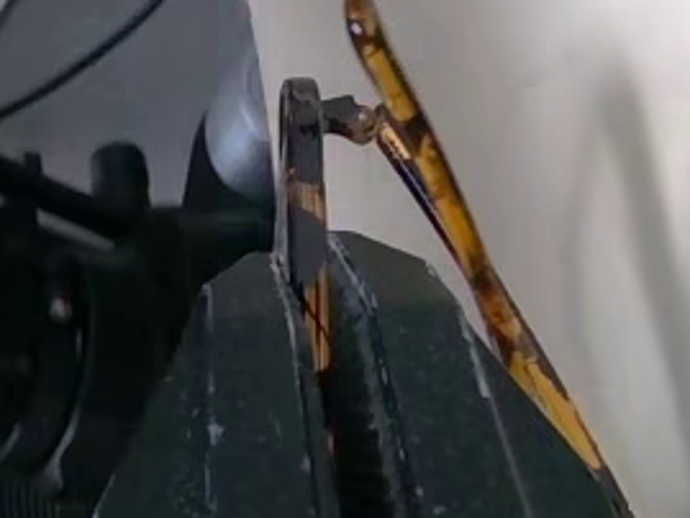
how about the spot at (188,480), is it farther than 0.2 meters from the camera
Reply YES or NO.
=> NO
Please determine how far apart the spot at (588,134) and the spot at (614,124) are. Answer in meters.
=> 0.005
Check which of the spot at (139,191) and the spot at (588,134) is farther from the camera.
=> spot at (139,191)
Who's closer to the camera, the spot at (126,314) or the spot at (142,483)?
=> spot at (142,483)
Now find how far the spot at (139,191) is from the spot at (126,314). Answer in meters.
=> 0.074
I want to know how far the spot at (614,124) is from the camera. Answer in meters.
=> 0.160
